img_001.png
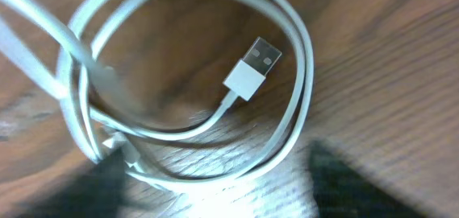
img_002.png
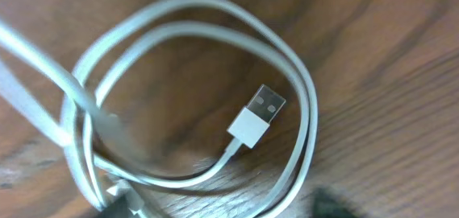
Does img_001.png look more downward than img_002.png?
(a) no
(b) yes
b
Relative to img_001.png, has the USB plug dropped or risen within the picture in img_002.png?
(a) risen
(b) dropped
b
